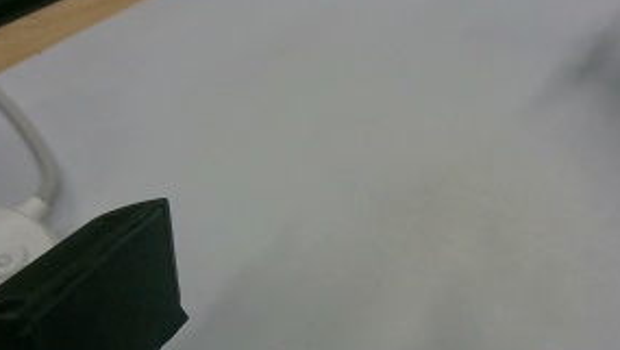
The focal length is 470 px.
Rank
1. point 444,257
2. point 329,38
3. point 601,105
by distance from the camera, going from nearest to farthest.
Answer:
1. point 444,257
2. point 601,105
3. point 329,38

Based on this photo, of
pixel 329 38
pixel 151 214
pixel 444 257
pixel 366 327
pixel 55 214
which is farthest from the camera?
pixel 329 38

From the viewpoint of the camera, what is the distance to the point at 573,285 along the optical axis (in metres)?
0.218

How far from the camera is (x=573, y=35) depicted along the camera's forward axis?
36.4cm

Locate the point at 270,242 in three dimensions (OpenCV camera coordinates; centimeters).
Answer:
(-2.0, 3.5, 24.9)

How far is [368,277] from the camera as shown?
9.07 inches

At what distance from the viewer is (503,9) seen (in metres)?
0.395

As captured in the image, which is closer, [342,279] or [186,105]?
[342,279]

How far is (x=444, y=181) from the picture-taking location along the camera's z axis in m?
0.269

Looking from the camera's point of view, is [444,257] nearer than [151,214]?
No

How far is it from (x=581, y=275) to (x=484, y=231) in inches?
2.08

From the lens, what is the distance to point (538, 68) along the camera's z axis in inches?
13.31

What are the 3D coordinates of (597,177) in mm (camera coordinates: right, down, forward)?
(171, 1, 264)

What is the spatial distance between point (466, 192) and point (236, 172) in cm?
13.5

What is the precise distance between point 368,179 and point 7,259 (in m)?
0.178

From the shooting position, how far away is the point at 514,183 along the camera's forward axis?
0.265 m

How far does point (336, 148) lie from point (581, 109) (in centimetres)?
17.1

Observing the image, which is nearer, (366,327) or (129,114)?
(366,327)

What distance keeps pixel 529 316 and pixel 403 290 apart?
6.1 centimetres

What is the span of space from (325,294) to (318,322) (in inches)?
0.58

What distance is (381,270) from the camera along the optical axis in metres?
0.232

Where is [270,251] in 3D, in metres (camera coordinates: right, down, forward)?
(-0.019, 0.039, 0.245)

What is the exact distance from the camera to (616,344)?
0.196 metres
